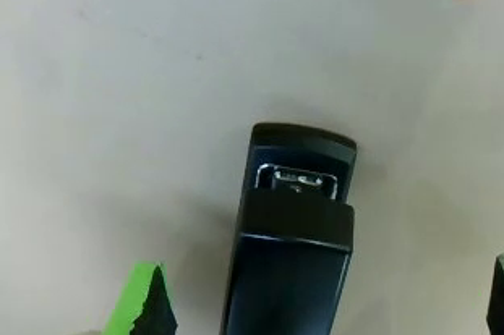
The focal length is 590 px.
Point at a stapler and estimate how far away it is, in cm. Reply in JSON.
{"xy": [282, 311], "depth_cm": 13.8}
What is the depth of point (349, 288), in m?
0.194
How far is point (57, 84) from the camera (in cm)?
17.7
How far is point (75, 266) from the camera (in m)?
0.191
